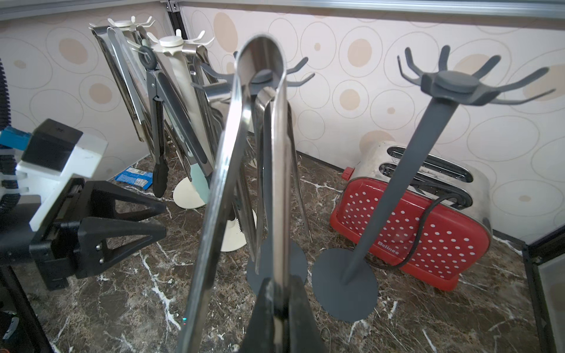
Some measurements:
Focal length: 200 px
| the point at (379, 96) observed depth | 0.513 m |
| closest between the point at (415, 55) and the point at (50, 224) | the point at (50, 224) |
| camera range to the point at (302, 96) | 0.639 m |
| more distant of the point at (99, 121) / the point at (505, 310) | the point at (99, 121) |
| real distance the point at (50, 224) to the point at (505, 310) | 0.726 m |
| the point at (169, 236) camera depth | 0.516 m |
